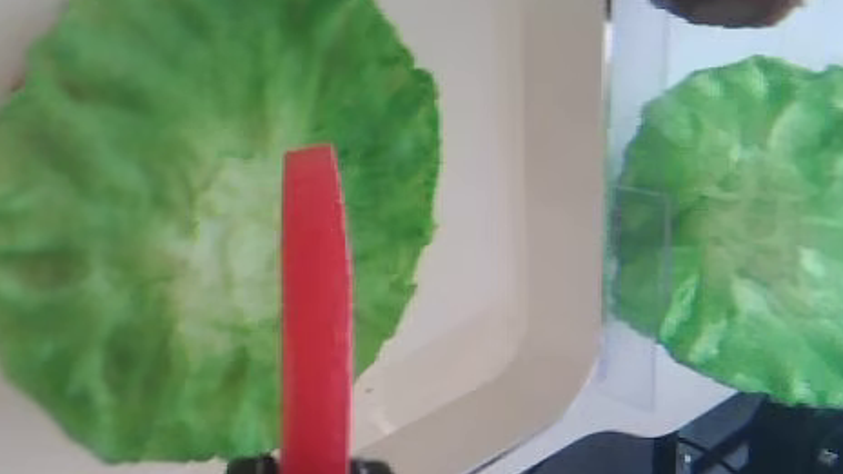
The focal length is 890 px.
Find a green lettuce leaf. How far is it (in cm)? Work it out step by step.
Position in the image: (122, 251)
Opposite edges: (12, 381), (388, 20)
Apparent size = √((388 - 12)² + (381 - 20)²) = 521 px
True size ≈ 11.7 cm
Depth = focal length · true size / apparent size = 890 · 11.7 / 521 = 20.0 cm
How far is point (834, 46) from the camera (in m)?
0.35
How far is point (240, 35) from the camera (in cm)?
19.2
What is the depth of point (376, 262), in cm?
23.4
